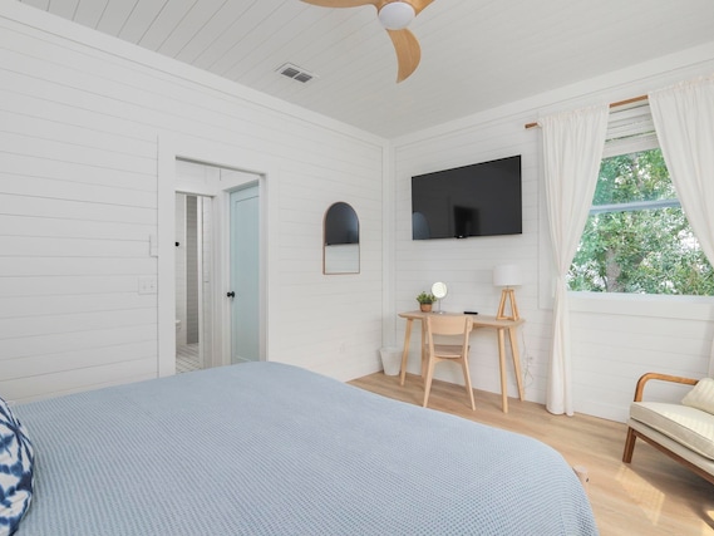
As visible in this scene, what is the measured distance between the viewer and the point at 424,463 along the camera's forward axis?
1.04m

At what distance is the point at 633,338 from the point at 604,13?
2.21m

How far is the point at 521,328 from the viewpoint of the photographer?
344cm

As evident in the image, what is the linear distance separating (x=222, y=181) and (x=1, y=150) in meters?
2.27

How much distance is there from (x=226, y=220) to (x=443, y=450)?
3.87 meters

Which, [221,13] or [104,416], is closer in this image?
[104,416]

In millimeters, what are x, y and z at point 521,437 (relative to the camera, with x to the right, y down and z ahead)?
(535, 550, 1228)

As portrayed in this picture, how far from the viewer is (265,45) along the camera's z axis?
2632 millimetres

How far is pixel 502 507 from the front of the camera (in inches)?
35.6

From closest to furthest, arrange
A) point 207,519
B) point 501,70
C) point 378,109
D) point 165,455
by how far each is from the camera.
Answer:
point 207,519 → point 165,455 → point 501,70 → point 378,109

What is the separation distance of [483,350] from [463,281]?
2.30 ft

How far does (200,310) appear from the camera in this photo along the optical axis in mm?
4798

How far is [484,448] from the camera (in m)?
1.13

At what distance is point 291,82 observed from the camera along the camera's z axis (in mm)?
3142

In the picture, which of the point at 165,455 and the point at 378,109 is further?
the point at 378,109

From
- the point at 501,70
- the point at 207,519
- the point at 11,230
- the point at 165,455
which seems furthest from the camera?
the point at 501,70

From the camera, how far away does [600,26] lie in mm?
2363

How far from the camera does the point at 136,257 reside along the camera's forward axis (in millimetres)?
2630

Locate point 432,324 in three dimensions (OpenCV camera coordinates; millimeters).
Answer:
(638, 475, 3210)

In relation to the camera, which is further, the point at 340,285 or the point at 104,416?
the point at 340,285

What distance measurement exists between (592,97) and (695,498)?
110 inches

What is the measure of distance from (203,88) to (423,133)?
224 centimetres

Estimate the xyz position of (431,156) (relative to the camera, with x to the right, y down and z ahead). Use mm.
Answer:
(808, -1209, 4132)
